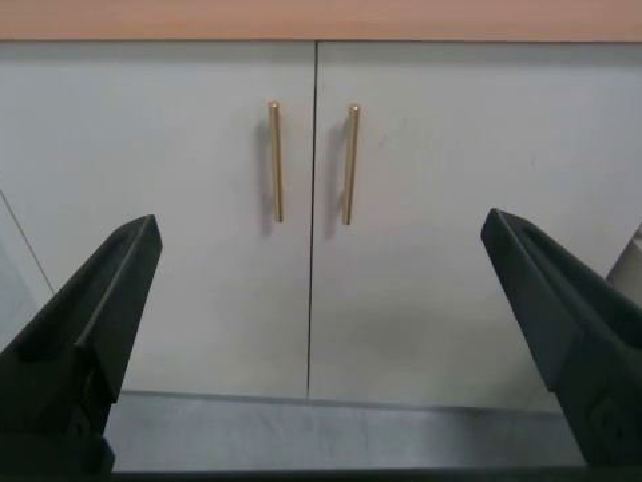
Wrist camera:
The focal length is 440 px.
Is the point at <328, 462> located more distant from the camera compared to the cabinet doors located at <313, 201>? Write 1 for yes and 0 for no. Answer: 1
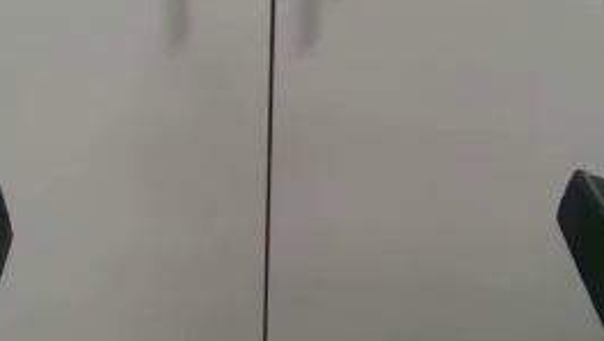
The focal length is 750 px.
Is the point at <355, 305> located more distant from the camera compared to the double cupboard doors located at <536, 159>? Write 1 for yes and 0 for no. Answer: 1
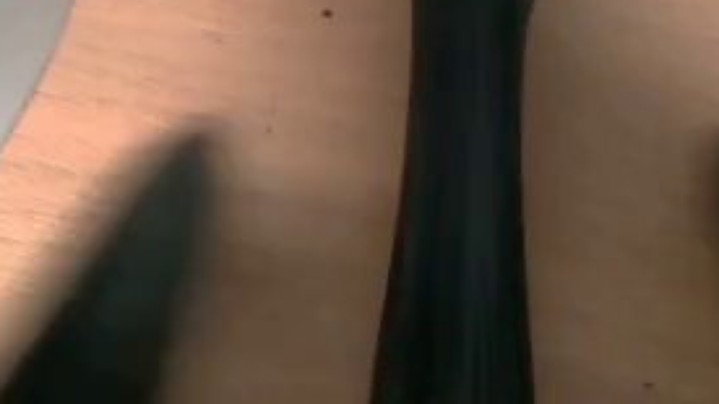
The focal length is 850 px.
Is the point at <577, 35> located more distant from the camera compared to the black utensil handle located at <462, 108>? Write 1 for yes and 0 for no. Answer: 1
